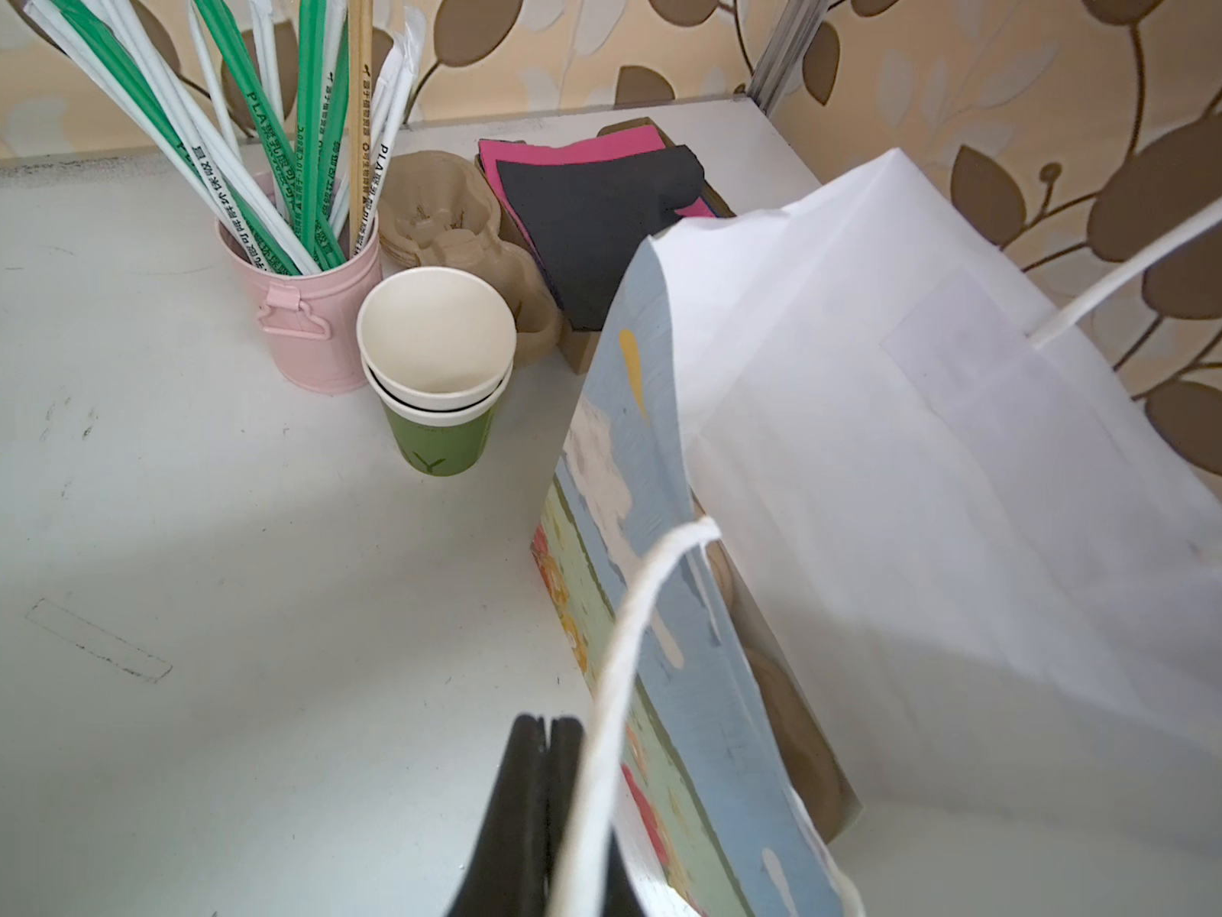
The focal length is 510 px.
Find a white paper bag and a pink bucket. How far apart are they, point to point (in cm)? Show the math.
White paper bag: at (967, 520), depth ≈ 19.1 cm
Pink bucket: at (305, 307), depth ≈ 31.6 cm
Offset in the image plane ≈ 32.7 cm
Depth offset = 31.6 − 19.1 = 12.5 cm
Distance = √(offset in the image plane² + depth offset²) = √(32.7² + 12.5²) = 35.0 cm
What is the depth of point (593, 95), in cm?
64.9
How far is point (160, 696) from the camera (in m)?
0.296
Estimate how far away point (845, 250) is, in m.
0.188
